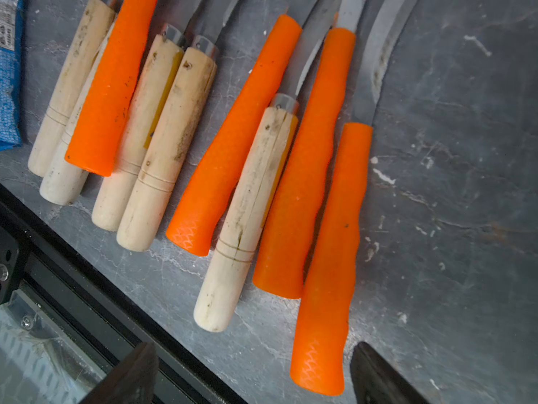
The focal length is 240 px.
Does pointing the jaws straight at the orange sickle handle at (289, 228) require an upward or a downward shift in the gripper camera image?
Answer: Up
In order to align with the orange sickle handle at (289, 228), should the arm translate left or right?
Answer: Right
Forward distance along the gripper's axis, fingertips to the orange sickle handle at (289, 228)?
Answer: 6.1 cm
